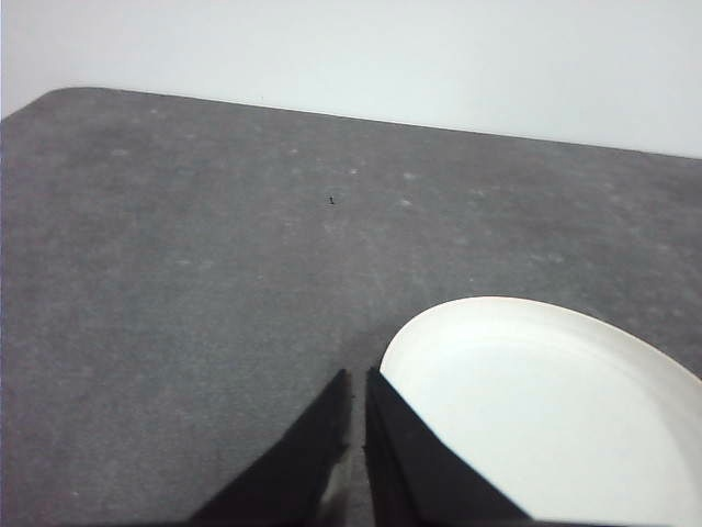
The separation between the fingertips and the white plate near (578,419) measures 21.8 cm.
